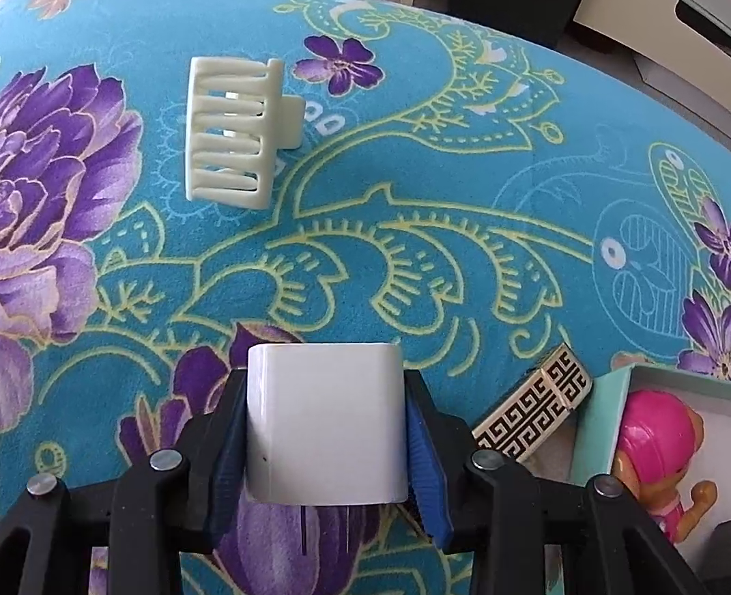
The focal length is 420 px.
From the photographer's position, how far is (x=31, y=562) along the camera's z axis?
0.041 m

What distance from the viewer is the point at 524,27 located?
892 mm

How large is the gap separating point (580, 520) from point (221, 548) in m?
0.106

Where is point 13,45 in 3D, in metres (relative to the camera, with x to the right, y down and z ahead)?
(-0.254, -0.184, 0.181)

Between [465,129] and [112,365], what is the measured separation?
17.6 centimetres

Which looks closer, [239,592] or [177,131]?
[239,592]

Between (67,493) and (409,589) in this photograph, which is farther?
(409,589)

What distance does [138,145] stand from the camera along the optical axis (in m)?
0.159

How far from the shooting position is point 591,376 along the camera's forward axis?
5.82 inches

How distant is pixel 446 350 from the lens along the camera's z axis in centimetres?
14.6

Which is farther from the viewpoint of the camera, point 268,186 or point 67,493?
point 268,186

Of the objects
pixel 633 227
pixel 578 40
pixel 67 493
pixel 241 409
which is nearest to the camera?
pixel 67 493

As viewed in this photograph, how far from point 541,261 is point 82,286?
0.597 feet

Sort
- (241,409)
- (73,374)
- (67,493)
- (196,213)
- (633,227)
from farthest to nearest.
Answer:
1. (633,227)
2. (196,213)
3. (73,374)
4. (241,409)
5. (67,493)

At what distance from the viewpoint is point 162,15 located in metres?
0.196

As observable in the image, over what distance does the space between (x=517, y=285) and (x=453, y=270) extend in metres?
0.027

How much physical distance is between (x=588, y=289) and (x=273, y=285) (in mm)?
127

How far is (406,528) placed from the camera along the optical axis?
0.123 metres

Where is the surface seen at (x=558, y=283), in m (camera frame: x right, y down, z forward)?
(0.079, -0.005, 0.158)

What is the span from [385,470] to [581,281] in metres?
0.116

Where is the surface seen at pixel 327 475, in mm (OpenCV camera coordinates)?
(-9, 44, 96)

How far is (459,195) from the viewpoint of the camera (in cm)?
16.5

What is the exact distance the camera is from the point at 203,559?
109 mm
